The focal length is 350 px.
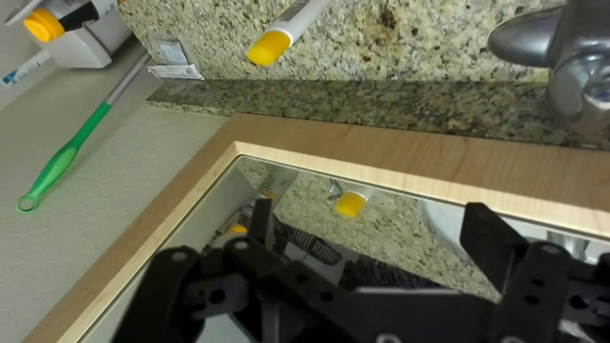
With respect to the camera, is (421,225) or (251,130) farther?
(421,225)

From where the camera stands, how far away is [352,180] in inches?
13.99

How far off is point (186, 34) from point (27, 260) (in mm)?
431

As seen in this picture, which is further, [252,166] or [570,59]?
[252,166]

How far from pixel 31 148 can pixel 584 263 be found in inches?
44.11

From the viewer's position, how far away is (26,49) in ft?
4.340

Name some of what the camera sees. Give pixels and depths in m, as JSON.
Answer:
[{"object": "green handle", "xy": [62, 161], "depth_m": 0.651}]

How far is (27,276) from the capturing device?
495 millimetres

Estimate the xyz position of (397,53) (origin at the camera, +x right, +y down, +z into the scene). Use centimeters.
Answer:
(10.1, -13.1, 38.2)

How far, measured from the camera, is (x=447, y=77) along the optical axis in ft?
1.212

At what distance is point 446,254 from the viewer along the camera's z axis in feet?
2.177

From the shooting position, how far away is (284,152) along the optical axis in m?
0.409

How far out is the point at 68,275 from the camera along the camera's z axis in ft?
1.492

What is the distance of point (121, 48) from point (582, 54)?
4.133 ft

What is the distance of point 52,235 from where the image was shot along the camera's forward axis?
546 millimetres

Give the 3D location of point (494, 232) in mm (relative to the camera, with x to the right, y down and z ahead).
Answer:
(73, 23, 134)

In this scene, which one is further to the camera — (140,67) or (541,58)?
(140,67)

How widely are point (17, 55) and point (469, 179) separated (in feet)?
5.429
